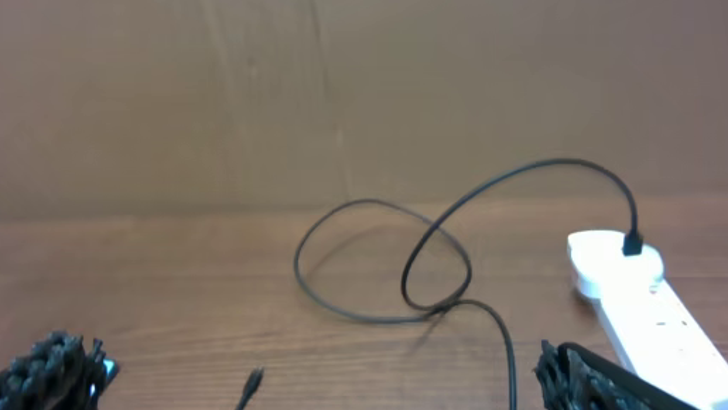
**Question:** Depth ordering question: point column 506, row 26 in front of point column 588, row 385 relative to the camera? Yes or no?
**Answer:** No

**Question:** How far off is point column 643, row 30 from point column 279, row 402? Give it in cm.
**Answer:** 53.5 centimeters

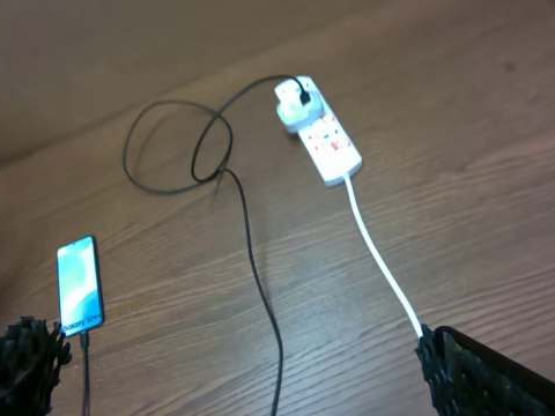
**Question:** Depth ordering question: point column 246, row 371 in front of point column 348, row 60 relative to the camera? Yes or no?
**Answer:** Yes

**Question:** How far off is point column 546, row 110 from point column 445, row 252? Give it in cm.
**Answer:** 25.9 centimeters

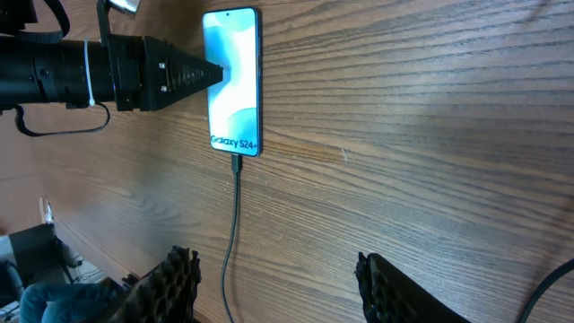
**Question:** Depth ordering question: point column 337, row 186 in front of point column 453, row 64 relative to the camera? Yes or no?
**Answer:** No

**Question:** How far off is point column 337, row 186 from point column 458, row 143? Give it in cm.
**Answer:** 11.4 centimeters

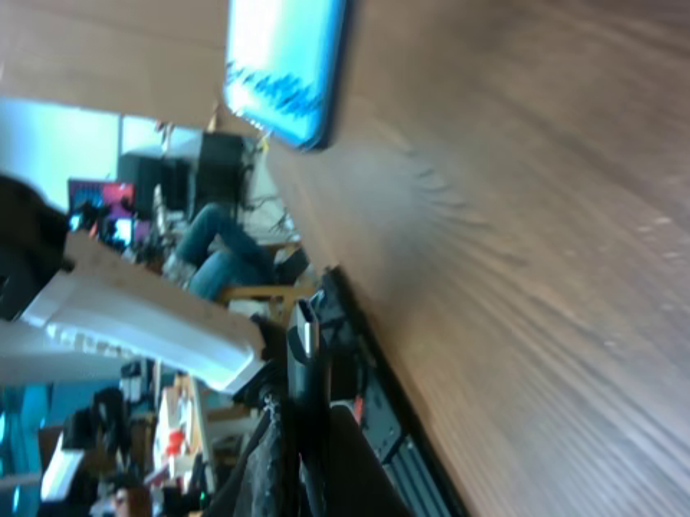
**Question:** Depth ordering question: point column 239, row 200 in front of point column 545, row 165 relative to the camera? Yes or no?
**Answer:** No

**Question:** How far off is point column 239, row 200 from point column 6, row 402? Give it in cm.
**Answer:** 287.1 centimeters

